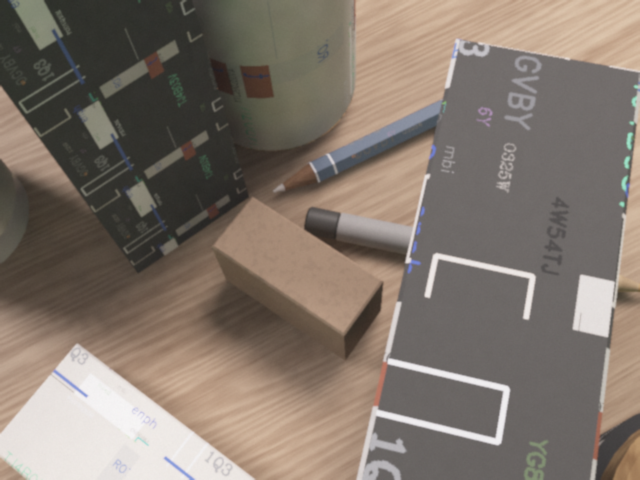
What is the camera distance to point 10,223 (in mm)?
334

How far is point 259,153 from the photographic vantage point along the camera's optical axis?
356 mm

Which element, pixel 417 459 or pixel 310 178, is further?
pixel 310 178

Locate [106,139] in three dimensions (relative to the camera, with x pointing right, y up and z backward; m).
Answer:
(-0.067, 0.031, -0.252)

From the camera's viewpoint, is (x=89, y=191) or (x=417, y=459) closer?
(x=417, y=459)

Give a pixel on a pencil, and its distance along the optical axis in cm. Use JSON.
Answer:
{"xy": [364, 147], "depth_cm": 34.4}

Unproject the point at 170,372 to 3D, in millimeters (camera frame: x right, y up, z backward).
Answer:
(-59, -53, -320)

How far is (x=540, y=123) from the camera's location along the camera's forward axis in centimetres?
15.1

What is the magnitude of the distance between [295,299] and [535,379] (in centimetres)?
16.4

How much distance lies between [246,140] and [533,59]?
0.20 metres

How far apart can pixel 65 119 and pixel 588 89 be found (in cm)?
14.8

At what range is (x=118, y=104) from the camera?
0.797 ft

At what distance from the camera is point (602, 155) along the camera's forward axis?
148 mm

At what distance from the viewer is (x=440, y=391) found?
0.435 ft

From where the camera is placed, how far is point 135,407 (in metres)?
0.28

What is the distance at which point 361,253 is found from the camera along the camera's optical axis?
33.6 centimetres

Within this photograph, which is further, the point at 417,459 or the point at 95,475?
the point at 95,475

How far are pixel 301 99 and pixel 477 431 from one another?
211mm
